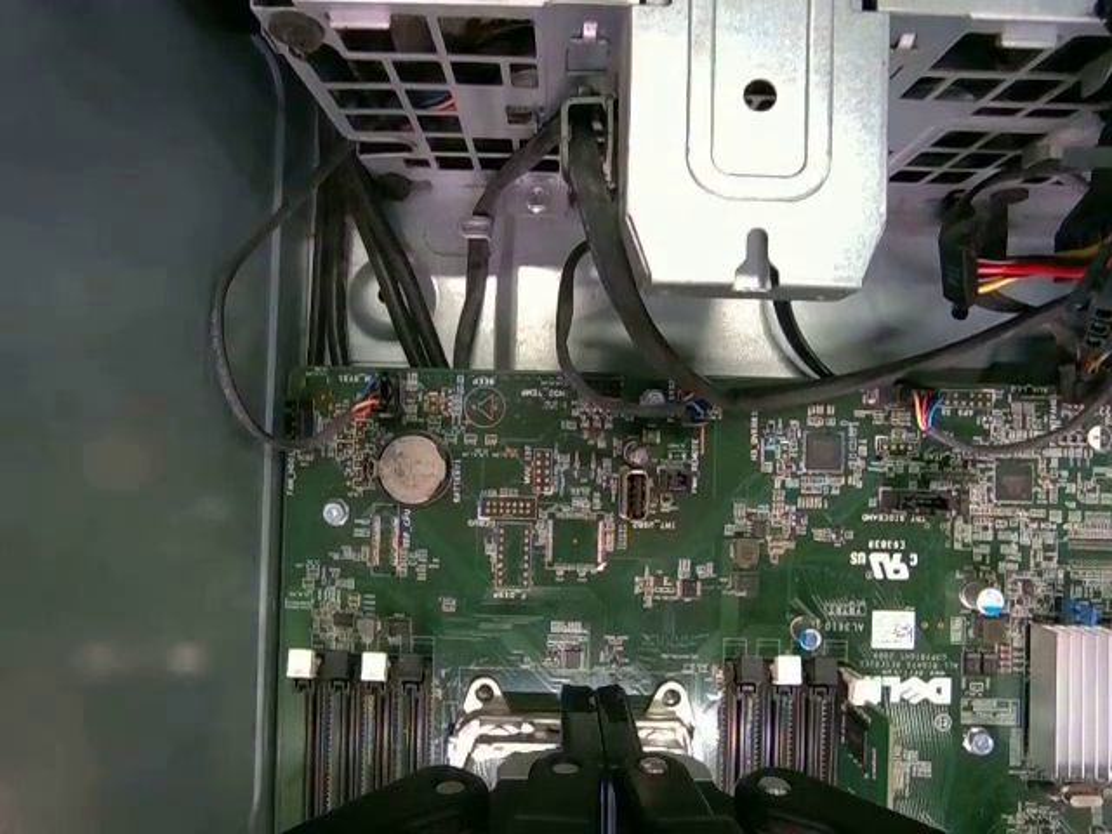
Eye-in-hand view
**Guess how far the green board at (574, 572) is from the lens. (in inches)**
8.1 in

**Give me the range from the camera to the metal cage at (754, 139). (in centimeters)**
12.6 cm

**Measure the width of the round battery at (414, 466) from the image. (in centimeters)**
2.1 cm

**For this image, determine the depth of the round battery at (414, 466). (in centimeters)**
20.1 cm

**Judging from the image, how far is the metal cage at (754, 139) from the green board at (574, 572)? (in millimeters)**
130 mm

